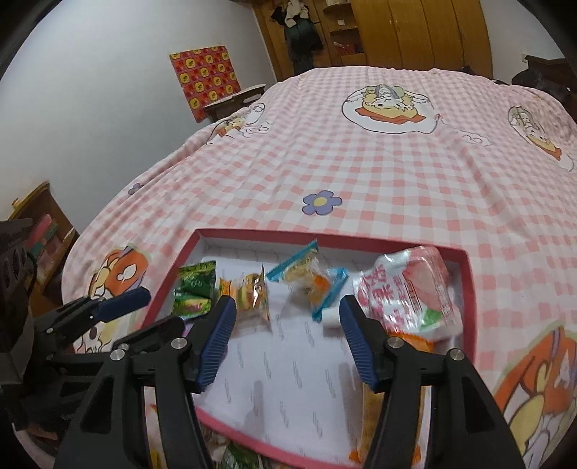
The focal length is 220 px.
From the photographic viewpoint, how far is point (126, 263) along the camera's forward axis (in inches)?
11.27

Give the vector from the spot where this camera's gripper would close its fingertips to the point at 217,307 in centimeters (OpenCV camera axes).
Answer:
(-3.7, -0.4, -2.4)

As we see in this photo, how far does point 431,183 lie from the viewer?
25.6 cm

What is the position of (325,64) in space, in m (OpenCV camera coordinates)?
(0.513, -2.483, 2.328)

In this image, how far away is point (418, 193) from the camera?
0.807 feet

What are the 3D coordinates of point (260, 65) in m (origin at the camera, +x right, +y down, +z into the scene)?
(-0.401, -2.534, 2.398)

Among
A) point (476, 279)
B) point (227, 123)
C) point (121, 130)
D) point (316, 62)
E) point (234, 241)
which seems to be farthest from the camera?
point (316, 62)

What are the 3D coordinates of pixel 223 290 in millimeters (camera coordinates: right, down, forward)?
(-59, 43, 191)

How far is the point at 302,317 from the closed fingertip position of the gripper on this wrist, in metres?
0.057

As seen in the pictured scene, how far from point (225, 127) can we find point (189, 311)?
0.739m

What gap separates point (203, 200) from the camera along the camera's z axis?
0.336m

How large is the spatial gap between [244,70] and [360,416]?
313.4cm

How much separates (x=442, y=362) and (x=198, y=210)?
1.126 ft

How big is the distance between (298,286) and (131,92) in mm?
1910

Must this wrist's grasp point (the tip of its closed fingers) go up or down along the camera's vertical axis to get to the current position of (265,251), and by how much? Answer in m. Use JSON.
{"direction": "up", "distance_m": 0.028}

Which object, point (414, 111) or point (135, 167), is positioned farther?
point (135, 167)

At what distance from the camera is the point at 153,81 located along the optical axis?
3.947 feet

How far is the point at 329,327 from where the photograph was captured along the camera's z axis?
16.2 centimetres

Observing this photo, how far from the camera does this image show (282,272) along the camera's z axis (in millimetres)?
170

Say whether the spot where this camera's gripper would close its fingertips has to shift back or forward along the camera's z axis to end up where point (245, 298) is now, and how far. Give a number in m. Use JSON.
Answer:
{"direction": "forward", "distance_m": 0.051}

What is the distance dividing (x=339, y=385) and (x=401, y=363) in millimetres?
97

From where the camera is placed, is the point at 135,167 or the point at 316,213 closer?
the point at 316,213

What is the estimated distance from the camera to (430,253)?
0.139m

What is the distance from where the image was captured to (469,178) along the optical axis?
0.242 metres

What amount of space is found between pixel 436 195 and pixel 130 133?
1842 millimetres

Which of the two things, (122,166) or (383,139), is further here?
(122,166)

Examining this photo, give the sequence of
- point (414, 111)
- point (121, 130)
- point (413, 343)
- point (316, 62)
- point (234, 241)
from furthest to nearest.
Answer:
1. point (316, 62)
2. point (121, 130)
3. point (414, 111)
4. point (234, 241)
5. point (413, 343)
